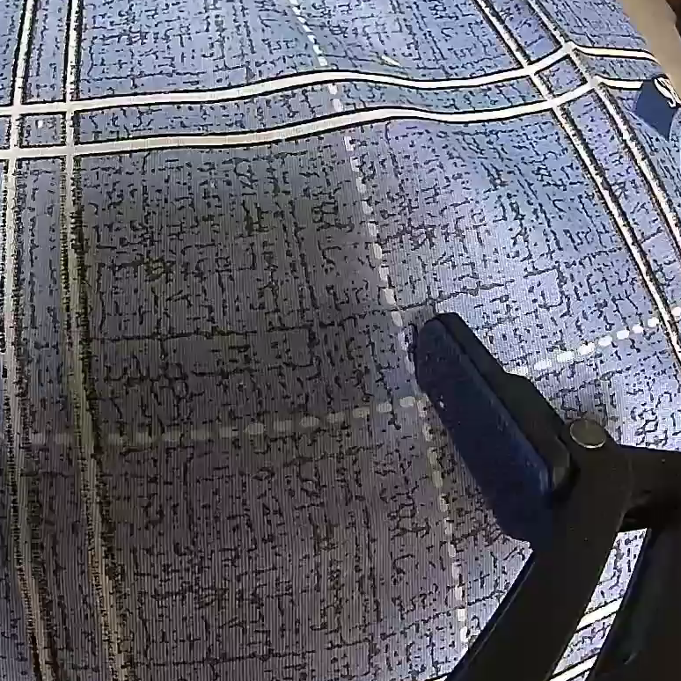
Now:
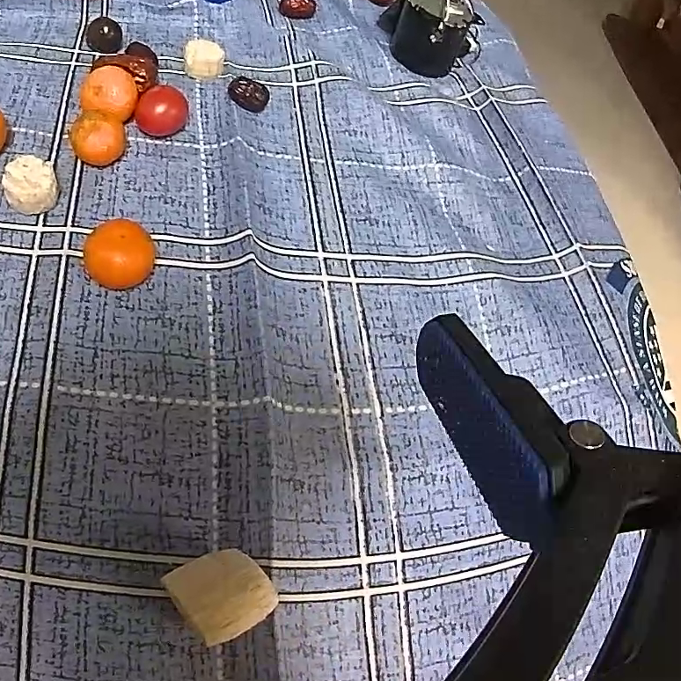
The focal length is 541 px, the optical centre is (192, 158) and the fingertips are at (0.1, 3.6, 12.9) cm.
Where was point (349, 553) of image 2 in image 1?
out of view
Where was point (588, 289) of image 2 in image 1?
[602, 131]
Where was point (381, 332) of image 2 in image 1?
[114, 256]
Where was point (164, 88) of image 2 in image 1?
out of view
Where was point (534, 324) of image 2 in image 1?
[490, 216]
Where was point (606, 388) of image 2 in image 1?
[658, 354]
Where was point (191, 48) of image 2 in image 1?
out of view
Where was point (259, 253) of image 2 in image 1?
out of view
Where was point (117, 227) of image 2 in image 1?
out of view
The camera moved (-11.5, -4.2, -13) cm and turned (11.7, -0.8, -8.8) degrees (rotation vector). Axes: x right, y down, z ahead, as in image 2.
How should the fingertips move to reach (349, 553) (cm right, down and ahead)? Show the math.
Same point in image 1: out of view, so can't triangulate
Depth by eye ≈ 16.8 cm
Right of the camera ≈ 6.3 cm
Down from the camera ≈ 15.9 cm
Offset = (right, down, depth) − fingertips = (6.3, 15.9, 16.8) − (0.1, 3.6, 12.9) = (6.2, 12.3, 3.9) cm
Between the fingers? no
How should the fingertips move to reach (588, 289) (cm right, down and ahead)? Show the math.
Same point in image 1: (602, 131)
Lens distortion: too large to triangulate
Depth by eye ≈ 25.0 cm
Right of the camera ≈ 23.4 cm
Down from the camera ≈ 7.8 cm
Offset = (right, down, depth) − fingertips = (23.4, 7.8, 25.0) − (0.1, 3.6, 12.9) = (23.3, 4.2, 12.1) cm
Between the fingers? no
